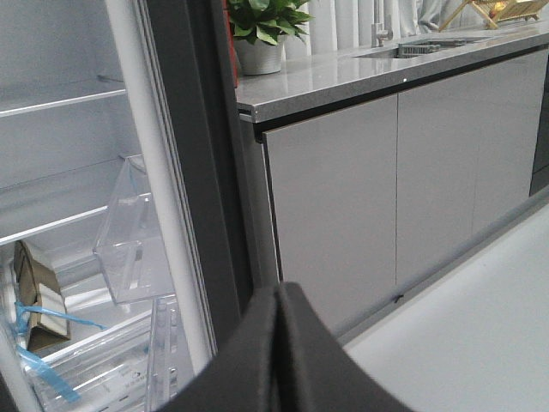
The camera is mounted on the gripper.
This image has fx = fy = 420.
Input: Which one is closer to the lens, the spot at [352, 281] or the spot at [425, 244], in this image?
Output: spot at [352, 281]
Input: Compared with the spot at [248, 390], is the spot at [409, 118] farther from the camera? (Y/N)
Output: Y
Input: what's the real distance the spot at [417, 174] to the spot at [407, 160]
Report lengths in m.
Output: 0.08
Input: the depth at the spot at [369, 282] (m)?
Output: 1.35
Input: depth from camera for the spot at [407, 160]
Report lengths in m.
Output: 1.31
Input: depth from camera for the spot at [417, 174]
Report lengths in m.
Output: 1.36
